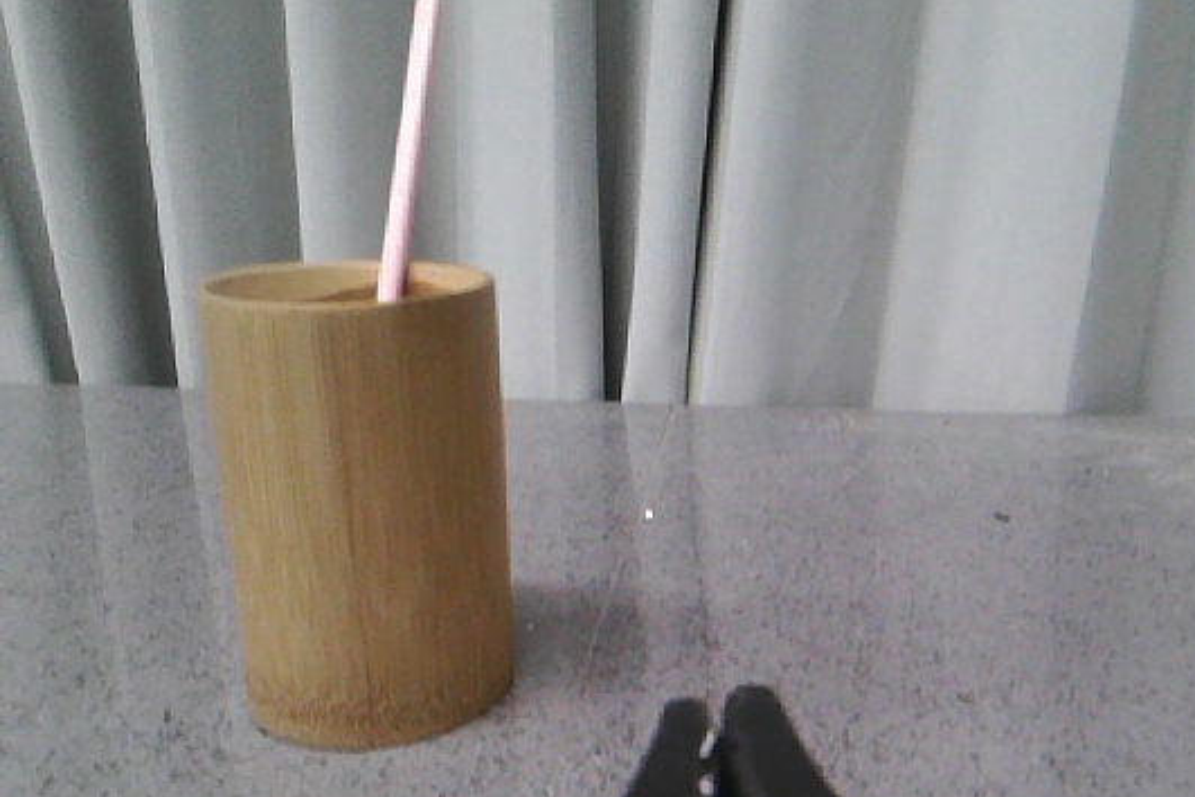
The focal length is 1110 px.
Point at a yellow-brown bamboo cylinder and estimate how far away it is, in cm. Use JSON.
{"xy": [352, 404], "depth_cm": 28.1}
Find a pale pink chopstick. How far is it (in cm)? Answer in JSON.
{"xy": [428, 5], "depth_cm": 35.5}
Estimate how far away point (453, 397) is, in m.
0.296
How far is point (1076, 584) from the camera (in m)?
0.439
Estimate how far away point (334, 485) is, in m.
0.287
